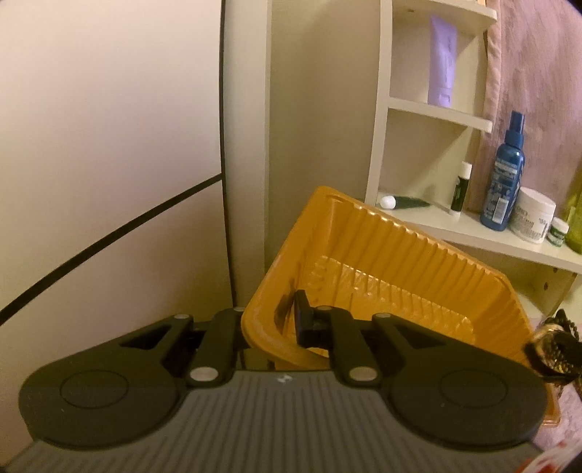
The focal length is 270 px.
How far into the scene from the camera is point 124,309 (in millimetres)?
254

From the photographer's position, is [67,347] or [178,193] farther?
[178,193]

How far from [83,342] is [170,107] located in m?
0.267

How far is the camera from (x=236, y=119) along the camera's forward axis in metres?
0.349

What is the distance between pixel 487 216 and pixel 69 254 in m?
0.456

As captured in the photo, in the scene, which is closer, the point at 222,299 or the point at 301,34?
the point at 301,34

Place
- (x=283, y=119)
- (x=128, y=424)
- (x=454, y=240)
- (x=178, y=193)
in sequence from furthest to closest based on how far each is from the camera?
(x=283, y=119), (x=178, y=193), (x=454, y=240), (x=128, y=424)

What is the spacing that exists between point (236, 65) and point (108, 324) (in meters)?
0.354

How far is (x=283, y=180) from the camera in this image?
0.412 metres

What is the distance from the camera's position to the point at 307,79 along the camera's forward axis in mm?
327

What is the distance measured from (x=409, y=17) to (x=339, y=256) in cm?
31.3

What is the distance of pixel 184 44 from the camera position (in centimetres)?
24.1

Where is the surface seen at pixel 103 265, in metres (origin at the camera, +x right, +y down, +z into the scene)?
(-0.176, 0.031, 0.222)

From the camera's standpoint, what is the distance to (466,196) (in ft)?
1.032

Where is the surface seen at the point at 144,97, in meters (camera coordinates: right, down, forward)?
(-0.139, -0.135, 0.221)

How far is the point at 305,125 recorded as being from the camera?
1.185ft

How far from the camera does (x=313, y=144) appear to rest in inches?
14.61

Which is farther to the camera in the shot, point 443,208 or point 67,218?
point 443,208

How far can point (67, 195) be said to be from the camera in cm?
17.3

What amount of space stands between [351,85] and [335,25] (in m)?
0.090

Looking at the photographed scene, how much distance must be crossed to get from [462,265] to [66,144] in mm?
399

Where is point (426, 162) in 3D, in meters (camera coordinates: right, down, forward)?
(0.193, -0.096, 0.324)

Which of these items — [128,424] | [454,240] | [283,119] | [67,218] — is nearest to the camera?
[128,424]
